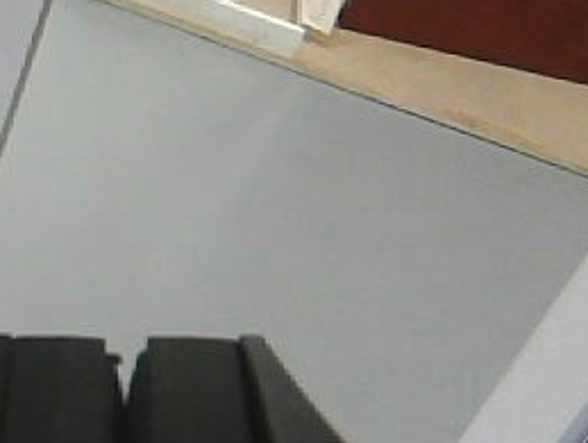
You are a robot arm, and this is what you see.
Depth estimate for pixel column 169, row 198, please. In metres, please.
Approx. 1.987 metres

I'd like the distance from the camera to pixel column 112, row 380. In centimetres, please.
Approx. 10.4 centimetres

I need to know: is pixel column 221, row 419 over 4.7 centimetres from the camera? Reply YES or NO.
YES

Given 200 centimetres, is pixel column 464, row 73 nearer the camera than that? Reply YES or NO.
NO

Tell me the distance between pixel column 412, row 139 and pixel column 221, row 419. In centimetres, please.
Approx. 243.8 centimetres

